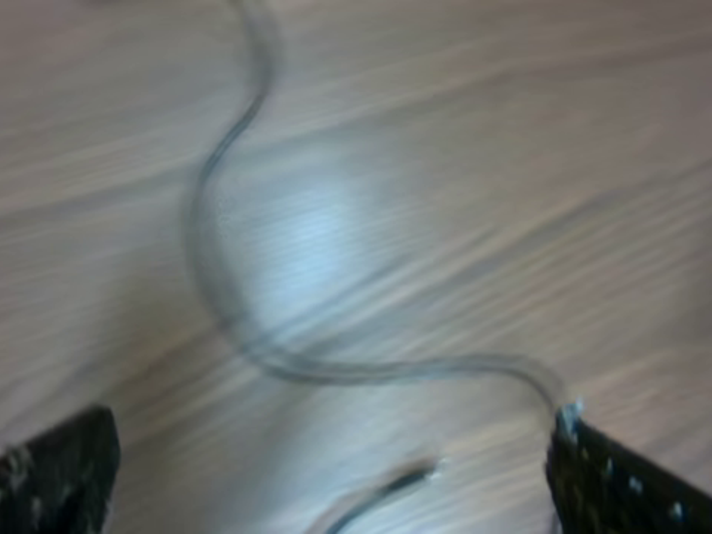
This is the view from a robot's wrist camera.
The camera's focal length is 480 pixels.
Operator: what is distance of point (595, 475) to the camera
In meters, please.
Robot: It's roughly 0.08 meters from the lens.
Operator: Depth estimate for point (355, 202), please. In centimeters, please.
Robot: I'd estimate 31 centimeters.
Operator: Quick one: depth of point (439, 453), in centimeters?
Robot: It's about 30 centimeters away.
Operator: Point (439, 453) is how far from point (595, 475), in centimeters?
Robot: Estimated: 24 centimeters.
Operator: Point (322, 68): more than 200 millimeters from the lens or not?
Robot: yes
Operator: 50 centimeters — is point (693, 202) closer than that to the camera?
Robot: yes
